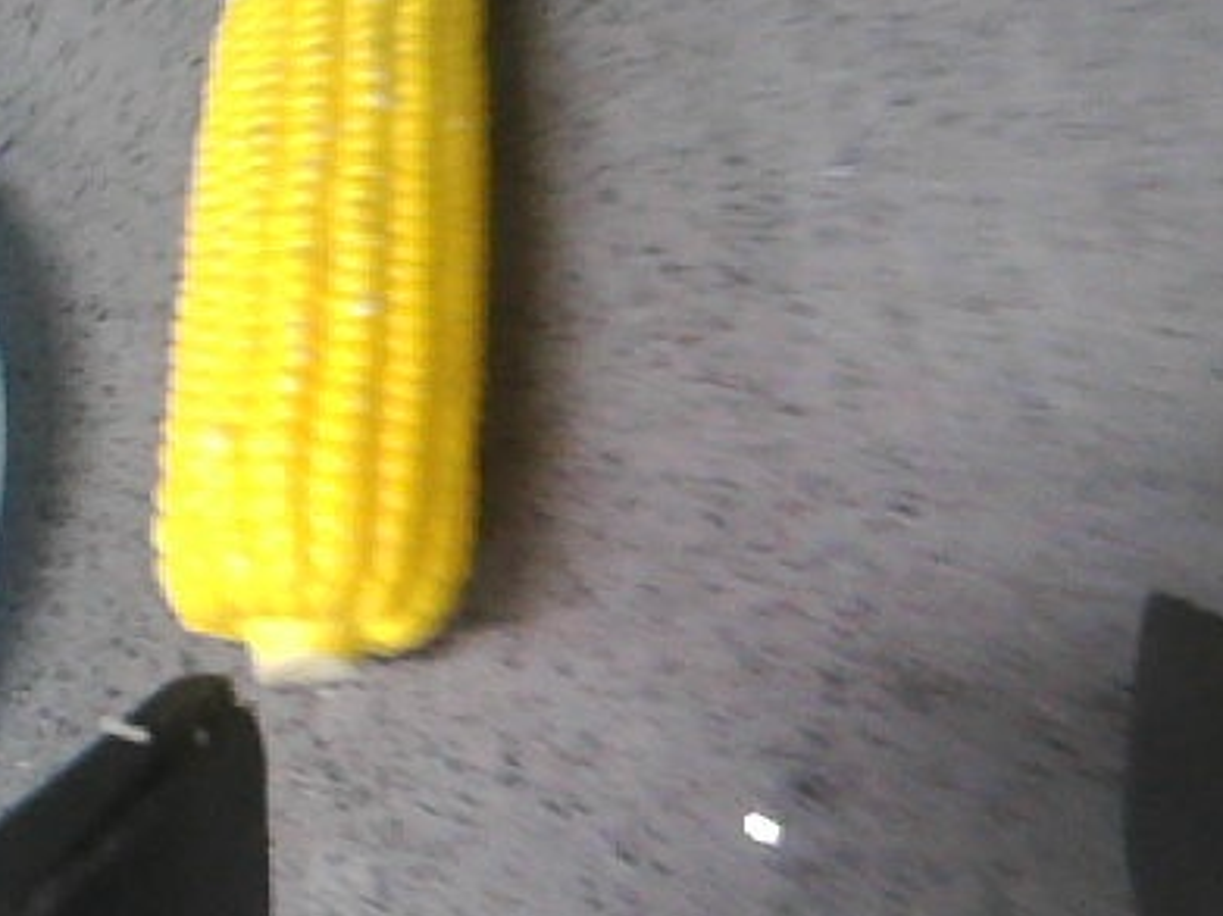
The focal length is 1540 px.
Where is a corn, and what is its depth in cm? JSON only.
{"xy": [333, 239], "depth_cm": 24.0}
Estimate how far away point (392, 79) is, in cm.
25.4
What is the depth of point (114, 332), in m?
0.30
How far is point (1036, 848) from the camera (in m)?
0.23
